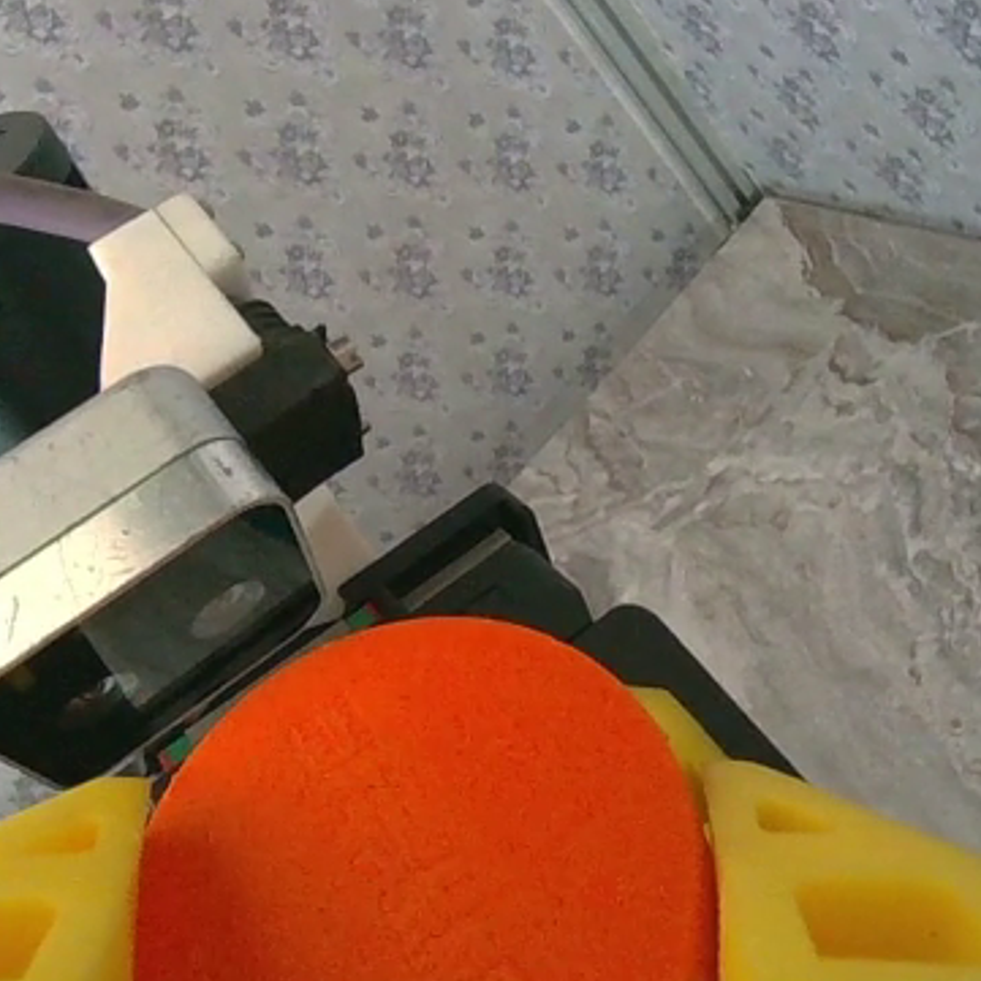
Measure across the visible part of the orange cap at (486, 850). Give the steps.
Real size ~ 4.1 cm
Opposite edges: (145, 850), (707, 850)
Size in the image = 707 - 145 = 562 px
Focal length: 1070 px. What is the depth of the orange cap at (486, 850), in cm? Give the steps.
Depth = focal length * real size / size in the image = 1070 * 4.1 / 562 = 7.8 cm
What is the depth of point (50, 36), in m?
0.69
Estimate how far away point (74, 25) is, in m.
0.69
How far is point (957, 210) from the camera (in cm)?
69.5
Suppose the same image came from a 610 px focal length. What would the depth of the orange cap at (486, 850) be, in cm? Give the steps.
Depth = focal length * real size / size in the image = 610 * 4.1 / 562 = 4.5 cm
